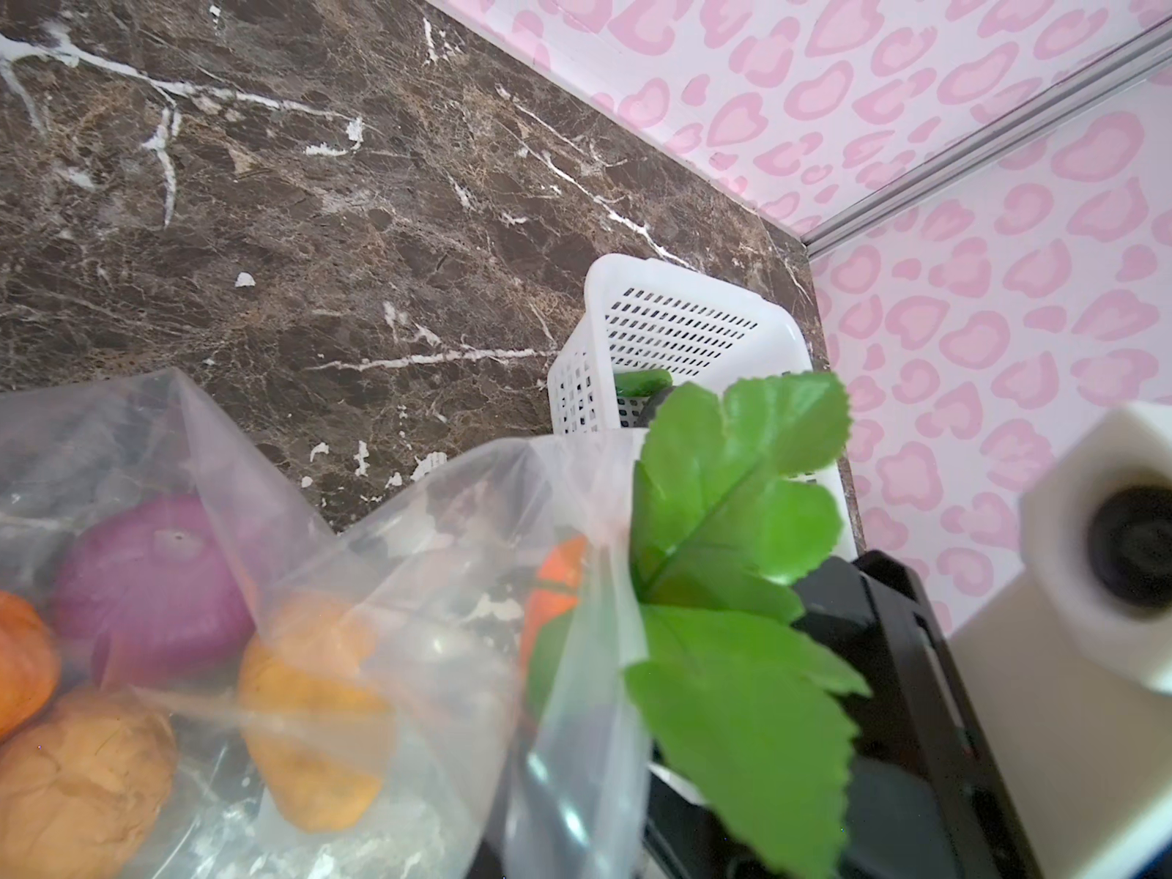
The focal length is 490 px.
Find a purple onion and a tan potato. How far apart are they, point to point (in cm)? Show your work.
Purple onion: pixel (152, 614), depth ≈ 19.2 cm
Tan potato: pixel (69, 792), depth ≈ 15.6 cm
Difference across the image ≈ 4.1 cm
Depth difference = 19.2 - 15.6 = 3.6 cm
Total distance = sqrt(difference across the image^2 + depth difference^2) = sqrt(4.1^2 + 3.6^2) = 5.5 cm
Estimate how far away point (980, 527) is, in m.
0.631
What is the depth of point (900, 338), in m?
0.722
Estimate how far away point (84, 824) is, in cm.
15.5
